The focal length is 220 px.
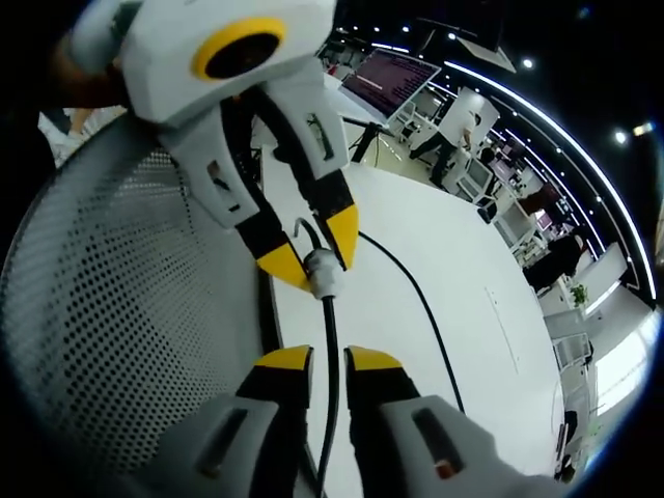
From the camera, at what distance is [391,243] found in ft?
1.482

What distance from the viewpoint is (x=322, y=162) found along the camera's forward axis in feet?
0.355

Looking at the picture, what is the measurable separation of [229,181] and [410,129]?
5.278 metres

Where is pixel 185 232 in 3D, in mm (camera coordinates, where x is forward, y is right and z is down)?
(272, -216, -26)

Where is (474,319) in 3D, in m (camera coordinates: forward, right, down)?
(0.418, 0.339, 0.161)

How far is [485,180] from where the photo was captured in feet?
7.431

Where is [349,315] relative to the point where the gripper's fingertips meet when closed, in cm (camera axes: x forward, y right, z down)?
(17.9, 2.2, 3.2)

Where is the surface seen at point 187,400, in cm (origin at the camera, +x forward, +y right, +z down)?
(15.4, -15.4, 16.1)

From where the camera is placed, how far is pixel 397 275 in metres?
0.399

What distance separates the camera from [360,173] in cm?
59.7

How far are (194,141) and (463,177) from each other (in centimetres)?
335.3

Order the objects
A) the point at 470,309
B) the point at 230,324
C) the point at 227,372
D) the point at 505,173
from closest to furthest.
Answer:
the point at 227,372 → the point at 230,324 → the point at 470,309 → the point at 505,173

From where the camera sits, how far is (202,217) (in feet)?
0.991

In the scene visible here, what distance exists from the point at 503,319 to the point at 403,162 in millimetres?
3543

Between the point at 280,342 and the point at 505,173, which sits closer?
the point at 280,342

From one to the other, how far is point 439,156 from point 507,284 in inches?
139.97

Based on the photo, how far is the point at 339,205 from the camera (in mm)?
124

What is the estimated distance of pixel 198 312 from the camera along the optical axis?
22.2 cm

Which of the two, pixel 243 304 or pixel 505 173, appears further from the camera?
pixel 505 173

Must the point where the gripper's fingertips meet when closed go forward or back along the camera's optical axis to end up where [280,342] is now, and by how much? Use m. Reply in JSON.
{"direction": "forward", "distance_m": 0.118}

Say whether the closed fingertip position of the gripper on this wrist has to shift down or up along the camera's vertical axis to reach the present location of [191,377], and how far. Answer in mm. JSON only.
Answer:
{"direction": "down", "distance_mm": 76}

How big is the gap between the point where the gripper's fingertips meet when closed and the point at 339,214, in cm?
8.3

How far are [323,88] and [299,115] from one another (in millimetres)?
20

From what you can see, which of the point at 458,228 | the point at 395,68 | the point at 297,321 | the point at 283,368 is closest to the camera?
the point at 283,368

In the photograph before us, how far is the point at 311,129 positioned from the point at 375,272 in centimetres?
31.0

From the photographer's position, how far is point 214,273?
26.2 centimetres

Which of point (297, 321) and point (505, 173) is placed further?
point (505, 173)
